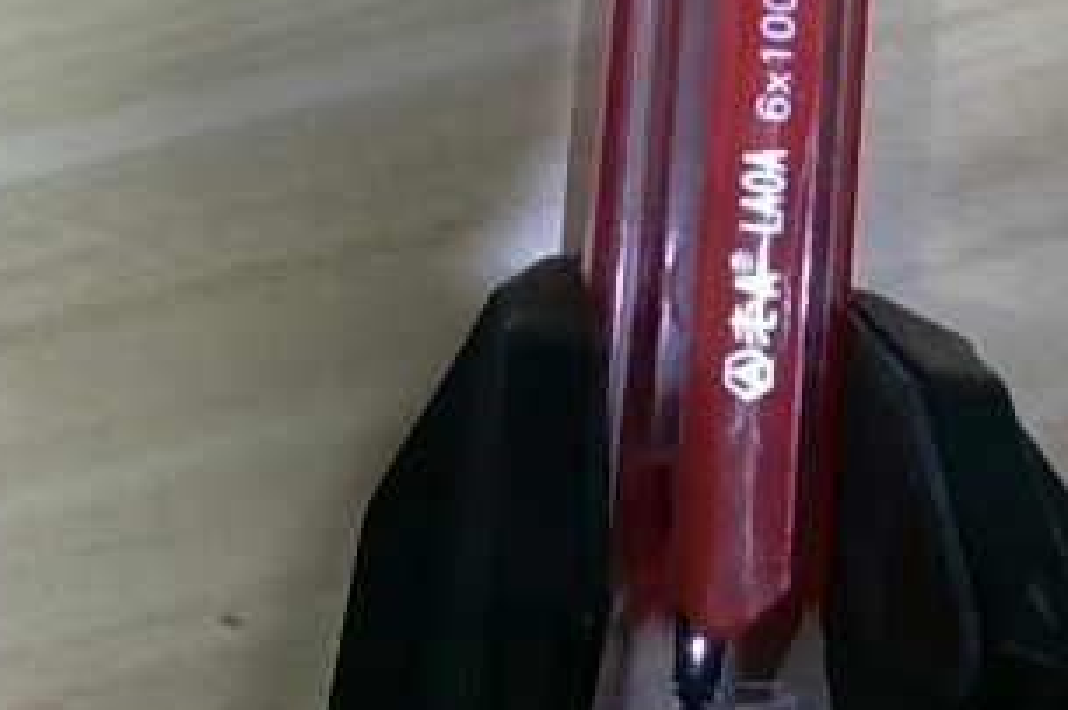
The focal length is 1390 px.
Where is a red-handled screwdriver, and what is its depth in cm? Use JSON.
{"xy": [723, 285], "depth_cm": 10.7}
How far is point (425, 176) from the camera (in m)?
0.128
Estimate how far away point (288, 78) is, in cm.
12.9
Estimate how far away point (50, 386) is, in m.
0.124
